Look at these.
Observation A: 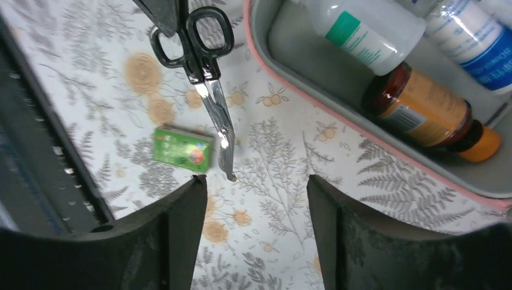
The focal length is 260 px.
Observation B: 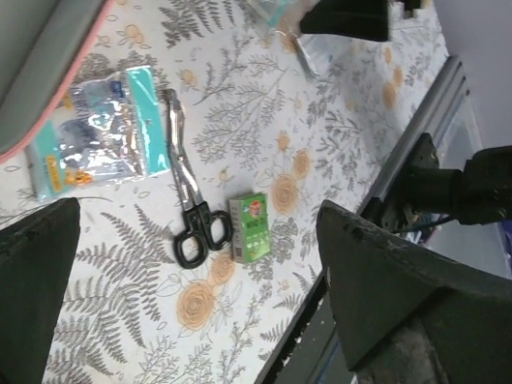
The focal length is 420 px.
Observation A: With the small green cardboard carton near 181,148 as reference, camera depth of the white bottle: closer.
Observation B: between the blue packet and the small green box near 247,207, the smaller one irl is the small green box.
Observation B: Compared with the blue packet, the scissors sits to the right in the photo.
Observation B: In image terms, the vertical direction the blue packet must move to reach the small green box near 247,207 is down.
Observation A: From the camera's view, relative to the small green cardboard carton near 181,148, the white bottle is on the right.
